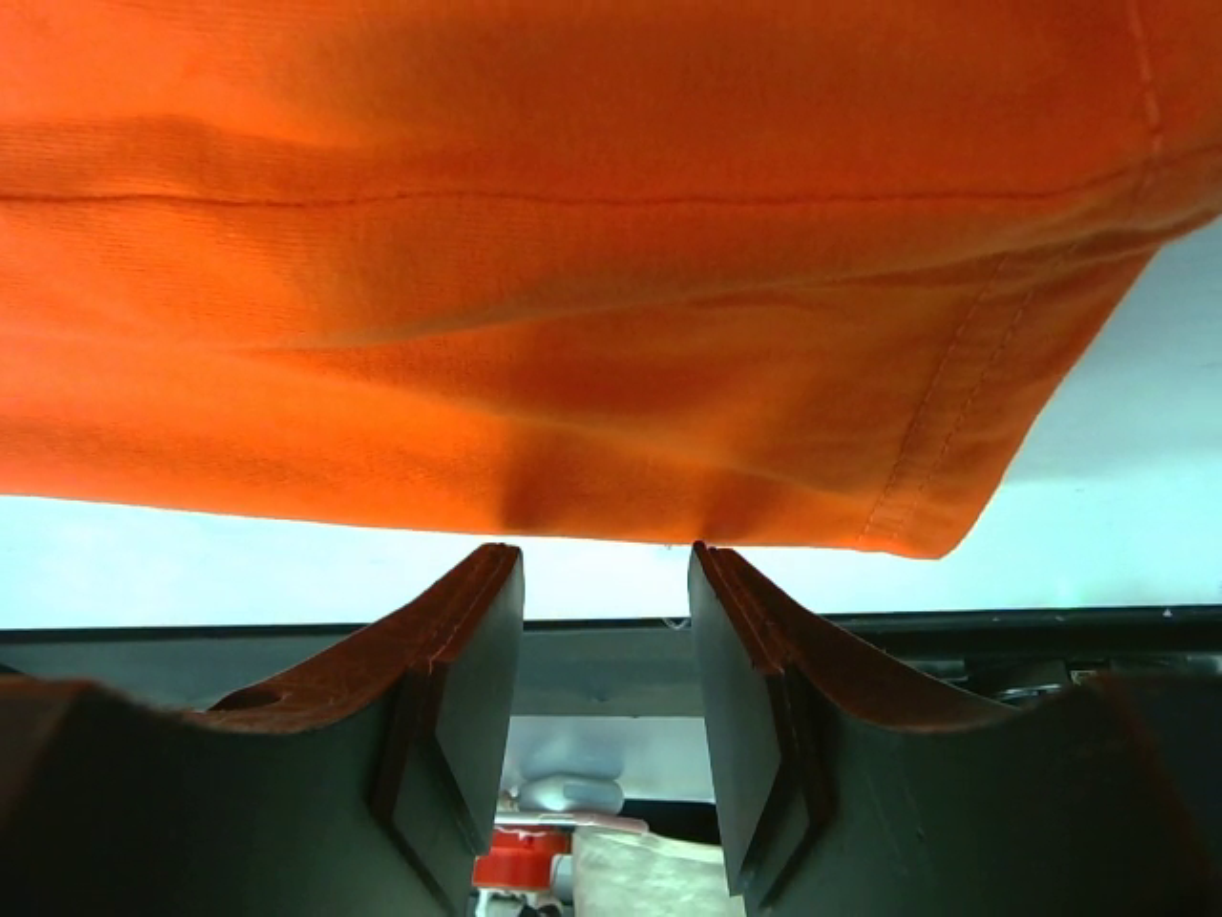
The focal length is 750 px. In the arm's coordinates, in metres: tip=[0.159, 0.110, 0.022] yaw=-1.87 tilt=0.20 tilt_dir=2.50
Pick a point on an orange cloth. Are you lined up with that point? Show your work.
Orange cloth: pixel (736, 272)
Where the gripper would land: (593, 533)
Gap right in the image: about 0.015 m
Gap up in the image: about 0.087 m
Image right, in the arm's axes = (cos(yaw), sin(yaw)) = (cos(-1.87), sin(-1.87)) = (-0.295, -0.956)
Image up, in the arm's axes = (-sin(yaw), cos(yaw)) = (0.956, -0.295)
Move = gap right * image right + gap up * image up = 0.015 * (-0.295, -0.956) + 0.087 * (0.956, -0.295) = (0.079, -0.040) m
Goal = tip + move = (0.159, 0.110) + (0.079, -0.040) = (0.238, 0.070) m
Length of the move = sqrt(0.079^2 + (-0.040)^2) = 0.089 m
Lined up (within 0.02 m)? 0.089 >= 0.02, so no
